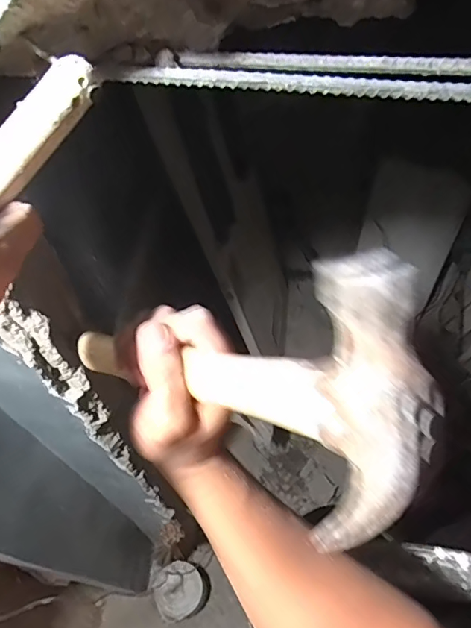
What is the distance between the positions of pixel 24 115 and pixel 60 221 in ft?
3.692

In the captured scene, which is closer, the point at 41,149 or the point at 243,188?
the point at 41,149

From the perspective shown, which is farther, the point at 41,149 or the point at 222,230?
the point at 222,230

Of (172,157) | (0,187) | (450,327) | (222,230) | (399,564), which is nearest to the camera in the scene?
(0,187)

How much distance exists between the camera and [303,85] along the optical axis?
296 millimetres

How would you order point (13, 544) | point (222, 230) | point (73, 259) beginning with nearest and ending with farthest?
point (13, 544) → point (73, 259) → point (222, 230)

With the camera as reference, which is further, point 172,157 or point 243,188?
point 243,188

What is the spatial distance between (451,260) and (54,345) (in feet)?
7.299

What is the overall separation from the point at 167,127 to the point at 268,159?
1.008 m

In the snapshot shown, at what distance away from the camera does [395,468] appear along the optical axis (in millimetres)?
178

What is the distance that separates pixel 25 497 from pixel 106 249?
709mm

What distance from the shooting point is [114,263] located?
1.401 metres

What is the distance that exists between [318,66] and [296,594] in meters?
0.350

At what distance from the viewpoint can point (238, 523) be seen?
0.327 meters

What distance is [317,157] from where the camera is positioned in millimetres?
2008

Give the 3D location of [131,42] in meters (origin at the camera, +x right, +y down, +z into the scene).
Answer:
(-0.067, -0.175, 0.305)

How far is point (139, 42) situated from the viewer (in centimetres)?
30.5

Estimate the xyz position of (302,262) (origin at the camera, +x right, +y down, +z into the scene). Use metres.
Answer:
(0.385, -0.292, 2.703)

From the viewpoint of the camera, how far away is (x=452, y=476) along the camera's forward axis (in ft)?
6.256

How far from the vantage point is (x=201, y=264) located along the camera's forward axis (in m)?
1.494

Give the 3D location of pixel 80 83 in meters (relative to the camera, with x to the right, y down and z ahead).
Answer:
(-0.082, -0.122, 0.250)

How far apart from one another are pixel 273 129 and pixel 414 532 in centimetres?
177.7

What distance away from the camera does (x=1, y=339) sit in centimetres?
55.3
